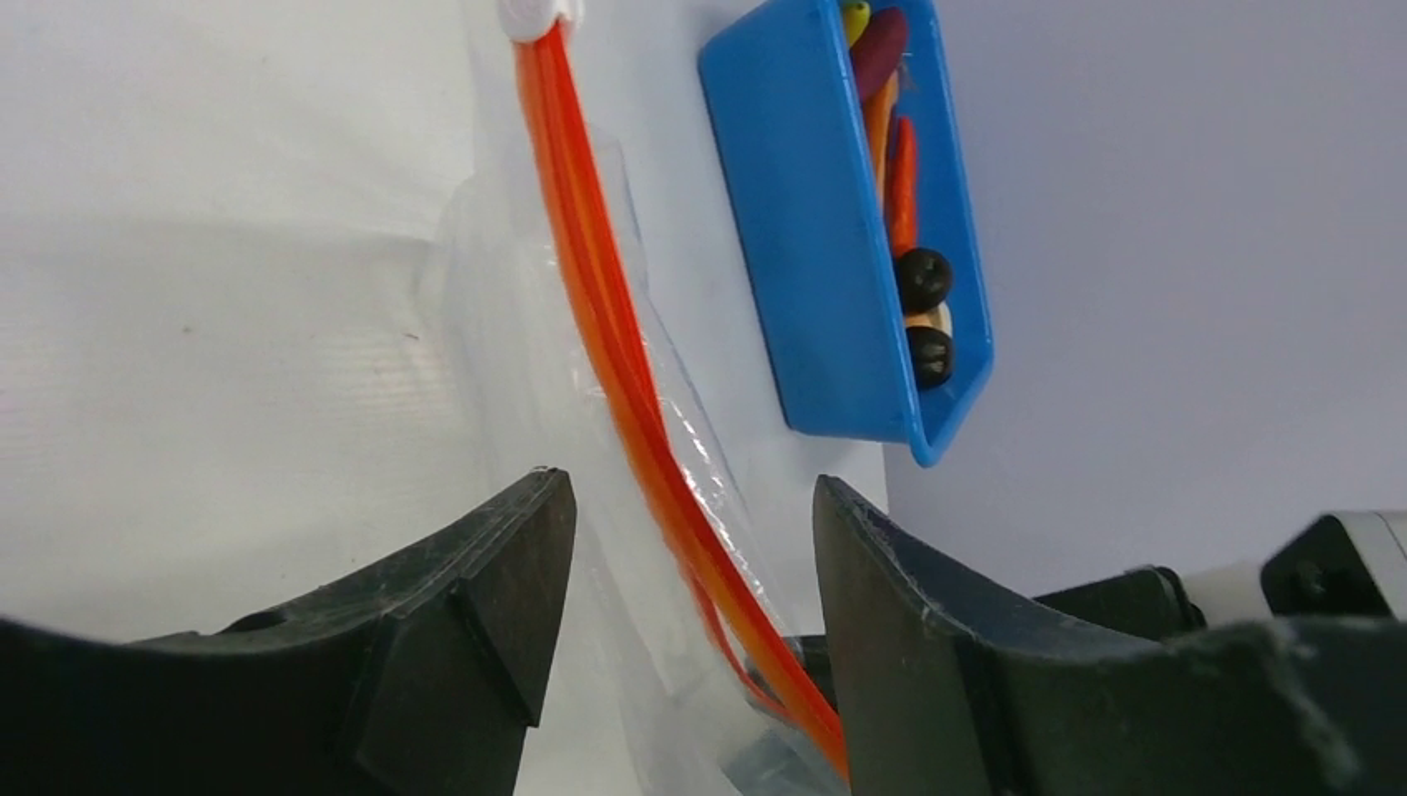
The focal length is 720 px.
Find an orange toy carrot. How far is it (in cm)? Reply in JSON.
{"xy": [901, 208], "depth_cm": 74.7}
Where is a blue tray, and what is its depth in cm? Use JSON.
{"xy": [774, 65], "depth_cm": 53.6}
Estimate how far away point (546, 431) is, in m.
0.40
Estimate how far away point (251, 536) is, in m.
0.27
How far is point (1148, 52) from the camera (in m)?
0.72
